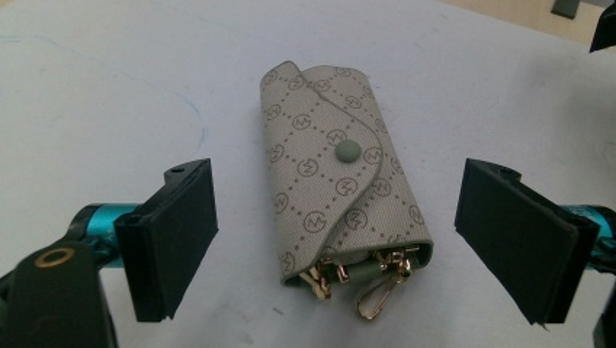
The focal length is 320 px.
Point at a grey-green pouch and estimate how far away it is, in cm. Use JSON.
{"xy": [353, 235], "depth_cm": 11.0}
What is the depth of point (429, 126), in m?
0.194
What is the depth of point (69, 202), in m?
0.140
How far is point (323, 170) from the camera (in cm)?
11.7
